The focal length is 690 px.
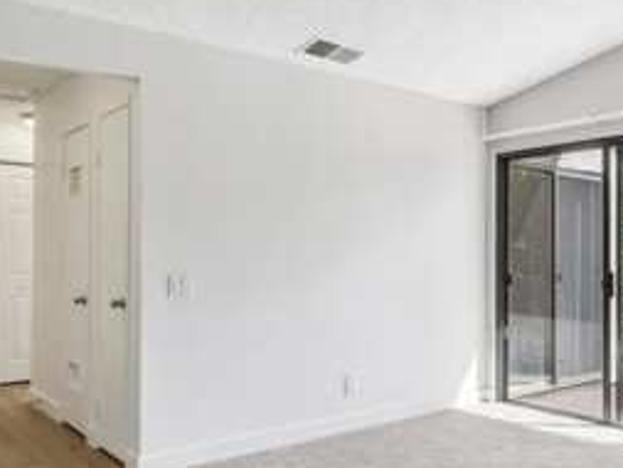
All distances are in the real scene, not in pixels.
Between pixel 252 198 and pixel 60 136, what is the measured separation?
1.76 meters

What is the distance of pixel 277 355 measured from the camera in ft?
14.3

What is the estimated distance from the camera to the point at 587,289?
4708mm

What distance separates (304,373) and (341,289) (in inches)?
23.6

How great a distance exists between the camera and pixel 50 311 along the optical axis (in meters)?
5.44

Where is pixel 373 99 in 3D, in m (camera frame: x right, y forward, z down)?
(0.47, 4.83, -0.94)

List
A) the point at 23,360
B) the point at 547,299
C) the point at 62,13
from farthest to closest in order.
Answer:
the point at 23,360, the point at 547,299, the point at 62,13

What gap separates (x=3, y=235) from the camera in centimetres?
693

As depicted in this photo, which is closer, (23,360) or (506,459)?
(506,459)

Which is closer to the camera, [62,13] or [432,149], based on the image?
[62,13]

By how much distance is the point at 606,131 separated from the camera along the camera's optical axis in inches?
176

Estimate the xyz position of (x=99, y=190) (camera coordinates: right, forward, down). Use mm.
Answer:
(-1231, 4517, -258)

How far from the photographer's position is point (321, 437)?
4481 mm

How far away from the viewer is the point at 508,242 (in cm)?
538

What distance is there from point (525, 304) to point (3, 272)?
474 centimetres

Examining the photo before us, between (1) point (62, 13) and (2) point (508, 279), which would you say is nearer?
(1) point (62, 13)

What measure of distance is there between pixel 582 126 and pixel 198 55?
259 centimetres

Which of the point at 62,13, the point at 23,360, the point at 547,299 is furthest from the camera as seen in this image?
the point at 23,360

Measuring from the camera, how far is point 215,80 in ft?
13.6

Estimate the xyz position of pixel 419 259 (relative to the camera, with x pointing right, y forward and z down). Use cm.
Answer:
(83, 505, 19)

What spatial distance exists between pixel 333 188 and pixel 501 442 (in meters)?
1.97

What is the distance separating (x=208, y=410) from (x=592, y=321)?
2675mm

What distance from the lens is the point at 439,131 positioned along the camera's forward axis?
5.20m
